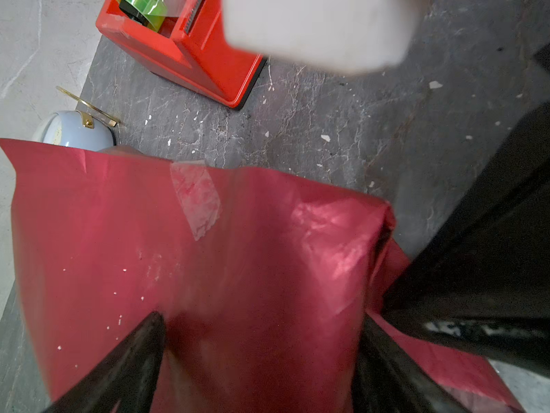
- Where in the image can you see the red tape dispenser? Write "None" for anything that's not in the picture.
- (184, 46)
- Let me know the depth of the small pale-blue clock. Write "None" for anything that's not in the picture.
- 9.0 inches
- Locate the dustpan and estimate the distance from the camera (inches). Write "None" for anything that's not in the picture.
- None
